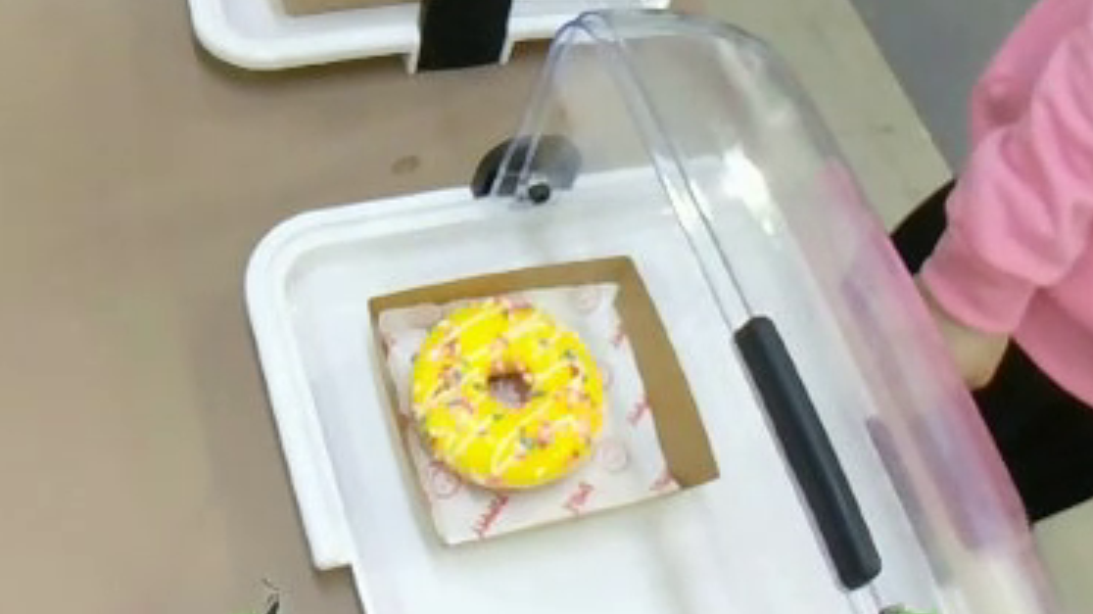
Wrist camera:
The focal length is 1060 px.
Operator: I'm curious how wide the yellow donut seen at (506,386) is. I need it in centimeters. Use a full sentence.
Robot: The real-world width of the yellow donut seen at (506,386) is close to 9.0 cm.
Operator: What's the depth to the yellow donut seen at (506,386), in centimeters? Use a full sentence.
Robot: Relative to the camera, the yellow donut seen at (506,386) sits at a depth of 50.0 cm.
